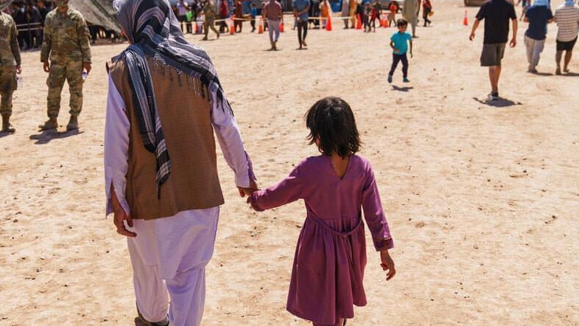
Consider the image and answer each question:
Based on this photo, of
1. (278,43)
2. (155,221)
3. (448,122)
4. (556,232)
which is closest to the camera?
(155,221)

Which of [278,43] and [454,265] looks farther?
[278,43]

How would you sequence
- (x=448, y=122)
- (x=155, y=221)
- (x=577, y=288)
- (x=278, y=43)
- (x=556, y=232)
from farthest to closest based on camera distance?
(x=278, y=43) > (x=448, y=122) > (x=556, y=232) > (x=577, y=288) > (x=155, y=221)

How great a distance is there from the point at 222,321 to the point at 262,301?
351 millimetres

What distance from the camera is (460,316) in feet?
12.6

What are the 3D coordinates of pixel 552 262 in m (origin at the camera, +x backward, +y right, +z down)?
(-4.51, 2.08, 0.79)

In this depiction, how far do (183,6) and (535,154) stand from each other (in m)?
22.4

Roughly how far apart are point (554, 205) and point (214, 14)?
65.4 feet

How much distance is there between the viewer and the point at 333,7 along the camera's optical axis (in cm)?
4081

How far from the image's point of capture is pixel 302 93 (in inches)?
451

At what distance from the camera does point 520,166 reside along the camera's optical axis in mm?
6778

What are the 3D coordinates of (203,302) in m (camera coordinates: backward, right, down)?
(-3.13, -0.46, 0.75)

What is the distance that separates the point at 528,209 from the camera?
5540 millimetres

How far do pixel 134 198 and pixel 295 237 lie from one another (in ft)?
8.02

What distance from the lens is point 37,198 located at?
6212 millimetres

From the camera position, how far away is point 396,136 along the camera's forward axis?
26.9ft

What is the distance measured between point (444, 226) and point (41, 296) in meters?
3.40

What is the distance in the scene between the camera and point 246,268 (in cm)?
458

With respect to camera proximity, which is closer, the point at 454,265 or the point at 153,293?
the point at 153,293

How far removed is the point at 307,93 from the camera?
11446mm

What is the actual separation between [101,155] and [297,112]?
138 inches

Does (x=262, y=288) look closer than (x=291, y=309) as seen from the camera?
No

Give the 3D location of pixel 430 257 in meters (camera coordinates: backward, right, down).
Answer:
(-4.66, 1.15, 0.77)
